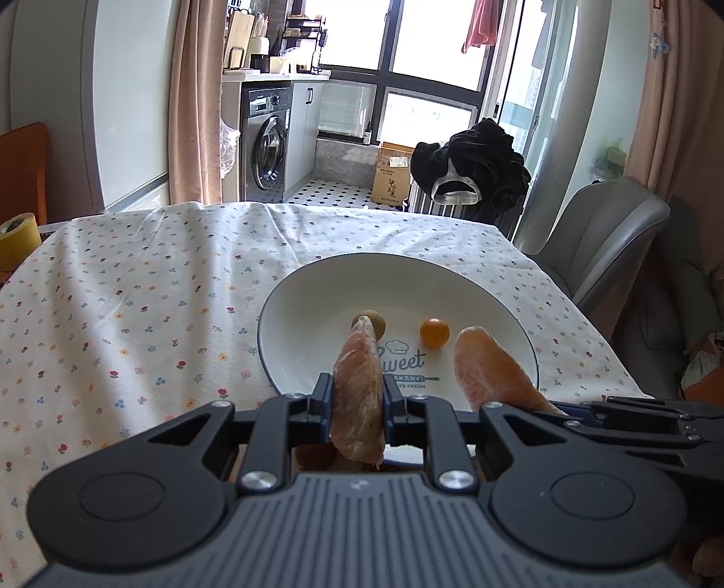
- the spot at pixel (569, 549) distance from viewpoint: 3 cm
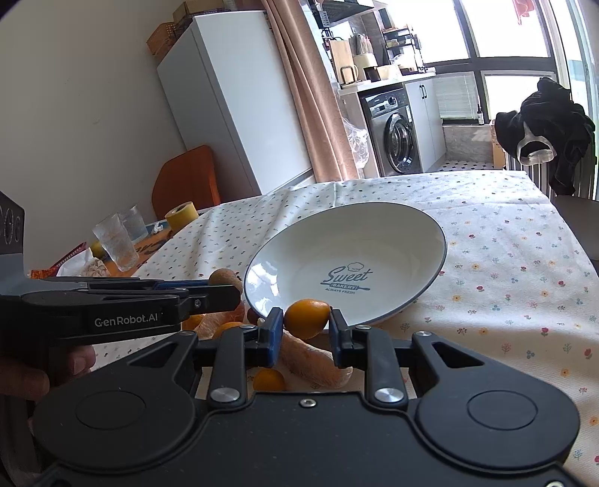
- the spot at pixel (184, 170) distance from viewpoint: 121 cm
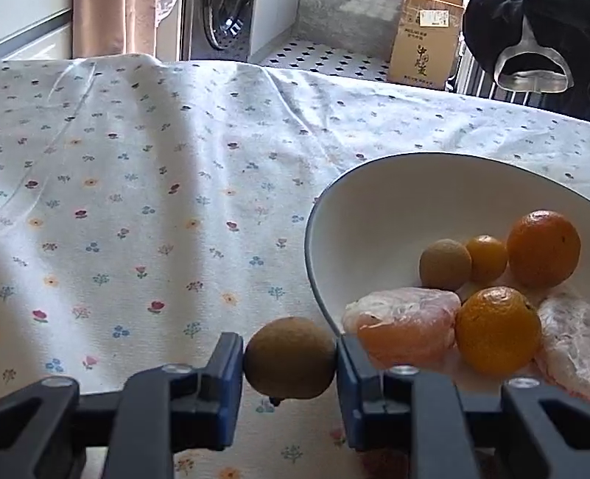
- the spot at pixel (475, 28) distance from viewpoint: 110 cm
